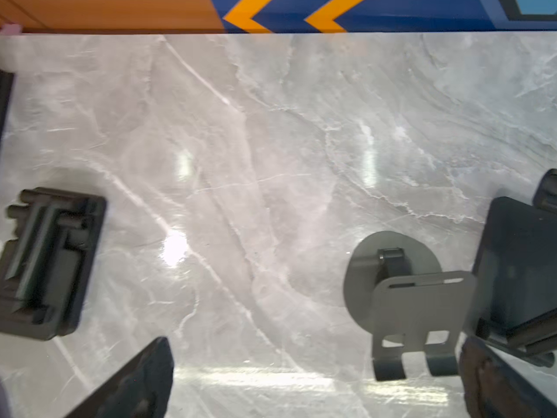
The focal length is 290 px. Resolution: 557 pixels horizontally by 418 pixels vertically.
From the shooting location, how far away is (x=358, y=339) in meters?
0.25

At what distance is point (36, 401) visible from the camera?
29.1 cm

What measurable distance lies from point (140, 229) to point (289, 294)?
147 mm

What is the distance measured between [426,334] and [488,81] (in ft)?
0.73

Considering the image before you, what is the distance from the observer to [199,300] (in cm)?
27.5

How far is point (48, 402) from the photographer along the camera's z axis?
289 millimetres

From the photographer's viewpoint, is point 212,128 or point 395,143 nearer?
point 395,143

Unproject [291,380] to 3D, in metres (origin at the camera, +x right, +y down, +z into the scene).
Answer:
(0.013, 0.133, 0.256)

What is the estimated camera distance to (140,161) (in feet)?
0.98

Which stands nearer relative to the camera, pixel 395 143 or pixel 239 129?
pixel 395 143

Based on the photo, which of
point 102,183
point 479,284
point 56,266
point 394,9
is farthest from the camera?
point 102,183

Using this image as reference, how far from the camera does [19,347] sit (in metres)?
0.30

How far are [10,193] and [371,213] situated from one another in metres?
0.34

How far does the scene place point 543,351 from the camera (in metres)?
0.19

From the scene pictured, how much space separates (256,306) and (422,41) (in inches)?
11.07

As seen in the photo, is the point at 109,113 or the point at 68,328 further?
the point at 109,113

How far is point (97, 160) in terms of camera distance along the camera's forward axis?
0.30m

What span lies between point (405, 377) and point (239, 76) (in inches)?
10.84

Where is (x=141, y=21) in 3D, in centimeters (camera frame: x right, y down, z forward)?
(-14.1, -18.4, 31.5)

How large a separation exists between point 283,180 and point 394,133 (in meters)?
0.11

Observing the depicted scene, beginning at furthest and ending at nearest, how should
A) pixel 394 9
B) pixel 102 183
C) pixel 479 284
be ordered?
pixel 102 183 > pixel 394 9 > pixel 479 284

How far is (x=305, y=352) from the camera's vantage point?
256mm

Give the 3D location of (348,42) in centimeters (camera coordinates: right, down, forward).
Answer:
(7.0, -15.5, 27.5)
